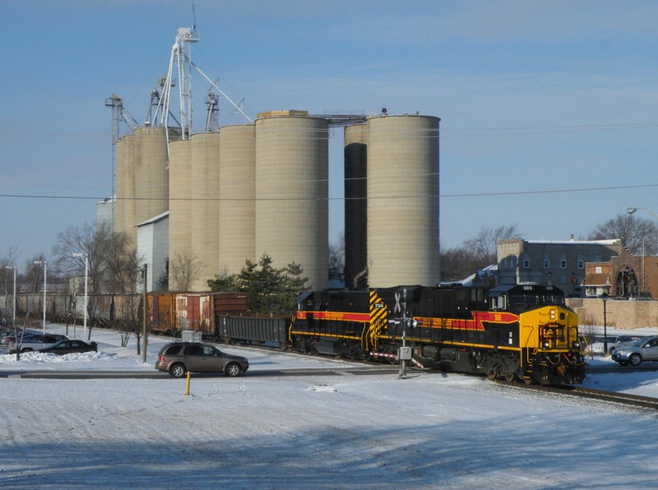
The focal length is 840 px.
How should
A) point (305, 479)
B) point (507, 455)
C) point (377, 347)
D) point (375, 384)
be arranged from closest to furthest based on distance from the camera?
point (305, 479) < point (507, 455) < point (375, 384) < point (377, 347)

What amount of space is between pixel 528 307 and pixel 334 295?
19.8 meters

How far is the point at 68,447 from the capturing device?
761 inches

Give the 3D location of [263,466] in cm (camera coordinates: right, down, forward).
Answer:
(-139, 471, 1777)

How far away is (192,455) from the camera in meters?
18.8

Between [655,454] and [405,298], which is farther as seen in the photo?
[405,298]

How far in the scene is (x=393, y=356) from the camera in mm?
42312

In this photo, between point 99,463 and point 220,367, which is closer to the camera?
point 99,463

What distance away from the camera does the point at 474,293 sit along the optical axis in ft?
120

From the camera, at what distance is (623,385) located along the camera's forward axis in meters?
37.5

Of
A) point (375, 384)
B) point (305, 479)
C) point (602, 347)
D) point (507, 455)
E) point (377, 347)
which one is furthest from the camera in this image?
point (602, 347)

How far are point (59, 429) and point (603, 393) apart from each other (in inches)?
813

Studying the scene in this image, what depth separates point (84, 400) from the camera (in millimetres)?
27141

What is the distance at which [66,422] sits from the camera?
2294cm

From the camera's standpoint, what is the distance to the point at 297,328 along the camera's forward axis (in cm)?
5600

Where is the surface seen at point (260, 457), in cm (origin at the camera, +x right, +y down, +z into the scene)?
(-154, 477, 1877)

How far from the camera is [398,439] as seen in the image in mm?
21266

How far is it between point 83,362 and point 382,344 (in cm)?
1640

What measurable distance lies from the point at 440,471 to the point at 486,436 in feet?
15.9

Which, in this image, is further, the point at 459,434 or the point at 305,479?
the point at 459,434

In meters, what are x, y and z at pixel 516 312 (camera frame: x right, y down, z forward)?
(7.44, 2.70, 33.25)

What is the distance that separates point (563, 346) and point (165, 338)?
159ft

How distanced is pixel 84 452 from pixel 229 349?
136 feet
